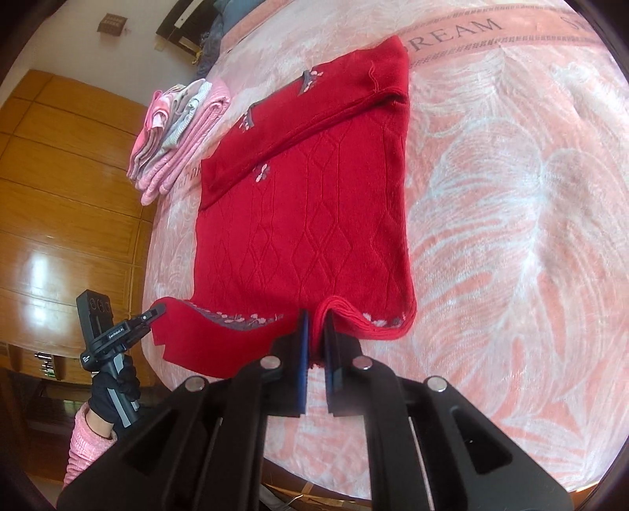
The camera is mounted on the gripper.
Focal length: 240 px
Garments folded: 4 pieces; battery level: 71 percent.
Hey, which is nearer the camera, pixel x=453, y=242 or pixel x=287, y=271? Return JSON. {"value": "pixel x=453, y=242"}
Looking at this photo, is pixel x=214, y=340 or pixel x=246, y=385 farther from where the picture was taken? Return JSON. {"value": "pixel x=214, y=340"}
Please report the distance between the lens and the bed at x=511, y=236. [inches] Return JSON. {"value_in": 5.7}
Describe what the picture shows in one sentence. A gripper reaches toward a red knitted garment laid out on a bed with a pink leaf-patterned cover, while a gloved hand holds another black device at the left and a small stack of folded cloths sits nearby.
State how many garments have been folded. 4 pieces have been folded.
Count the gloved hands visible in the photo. There is one gloved hand.
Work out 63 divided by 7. 63 divided by 7 is 9.
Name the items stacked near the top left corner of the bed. Folded pink and white cloths
